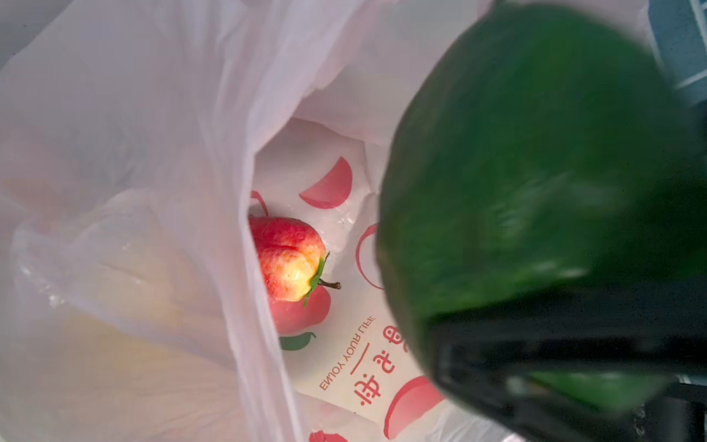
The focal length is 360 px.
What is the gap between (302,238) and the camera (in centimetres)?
25.9

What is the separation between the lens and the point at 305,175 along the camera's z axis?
307 millimetres

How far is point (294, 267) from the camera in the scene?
254 mm

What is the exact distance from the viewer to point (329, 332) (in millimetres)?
271

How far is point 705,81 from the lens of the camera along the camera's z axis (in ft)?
1.65
